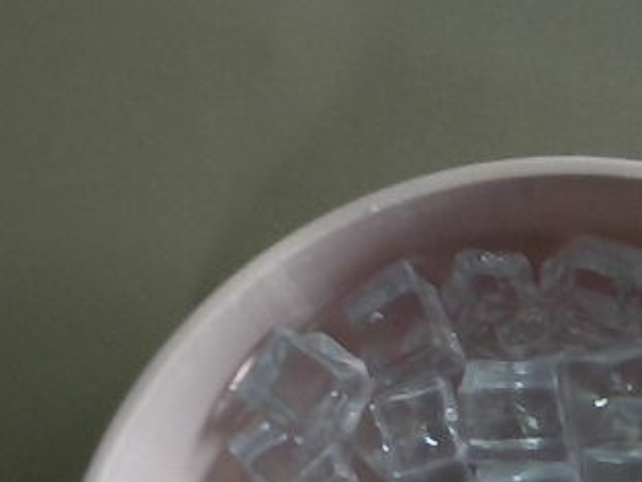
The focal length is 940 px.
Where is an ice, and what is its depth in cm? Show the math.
Position in the image: (401, 325)
Edge pixels: (378, 275), (421, 374)
Span in pixels = √((421 - 378)² + (374 - 275)²) = 108 px
True span ≈ 2.6 cm
Depth = focal length · true span / span in pixels = 940 · 2.6 / 108 = 22.6 cm
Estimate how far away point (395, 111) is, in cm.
28.3
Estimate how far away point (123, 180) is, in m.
0.285
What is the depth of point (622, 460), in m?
0.216
